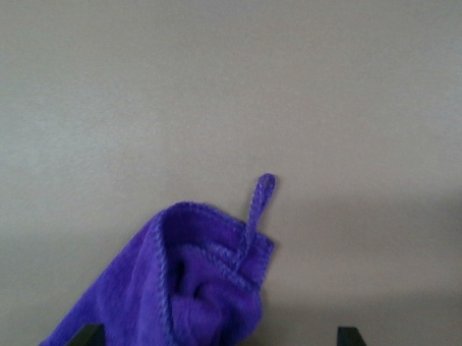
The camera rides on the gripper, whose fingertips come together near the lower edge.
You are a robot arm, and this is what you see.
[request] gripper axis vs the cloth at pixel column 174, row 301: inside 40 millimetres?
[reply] Yes
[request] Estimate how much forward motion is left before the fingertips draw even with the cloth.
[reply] ~18 millimetres
